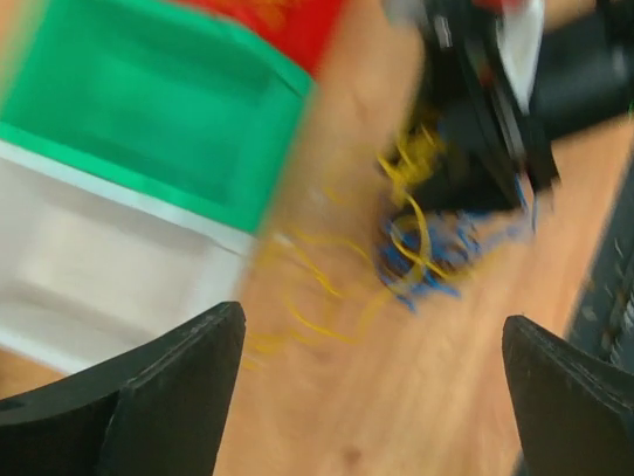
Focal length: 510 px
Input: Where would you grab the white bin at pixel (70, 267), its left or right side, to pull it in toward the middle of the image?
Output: right
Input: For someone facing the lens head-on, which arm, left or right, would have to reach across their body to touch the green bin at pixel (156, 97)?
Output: left
